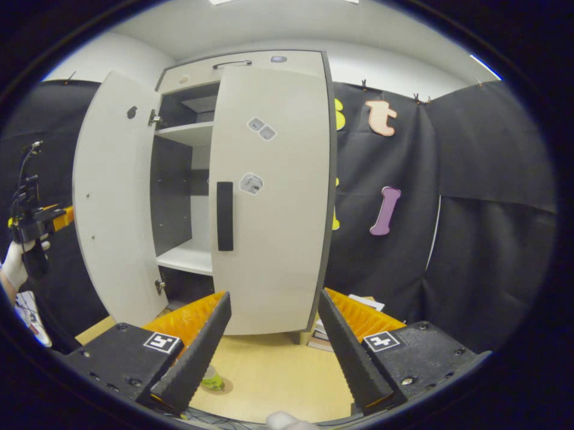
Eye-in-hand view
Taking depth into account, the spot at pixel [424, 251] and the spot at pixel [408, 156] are 0.633 meters apart.
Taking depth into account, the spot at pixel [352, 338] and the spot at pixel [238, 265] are 0.364 meters apart.
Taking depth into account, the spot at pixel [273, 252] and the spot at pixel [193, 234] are 0.483 meters apart.
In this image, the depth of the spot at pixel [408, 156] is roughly 0.883 meters.
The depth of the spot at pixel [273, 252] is 0.417 meters.
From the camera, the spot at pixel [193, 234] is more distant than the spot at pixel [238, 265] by 0.331 meters.
